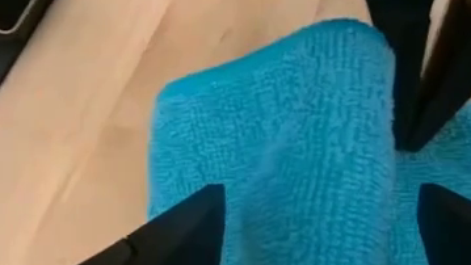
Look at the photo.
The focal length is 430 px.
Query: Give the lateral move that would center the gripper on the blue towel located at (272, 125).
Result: I'd say 1.5 centimeters left.
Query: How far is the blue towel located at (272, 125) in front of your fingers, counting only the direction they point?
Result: Something like 0.9 centimeters.
